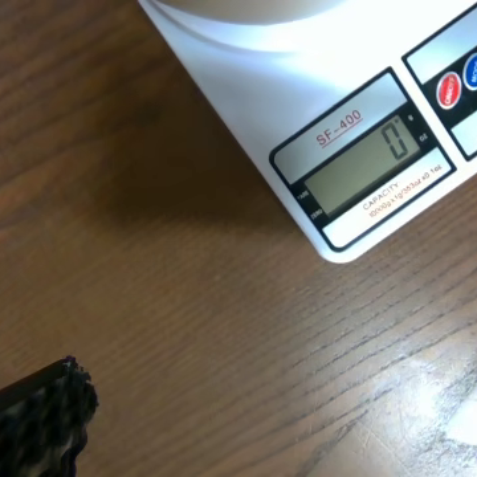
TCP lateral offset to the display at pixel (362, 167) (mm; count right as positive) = 30
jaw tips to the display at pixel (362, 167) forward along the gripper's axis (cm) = 11.8
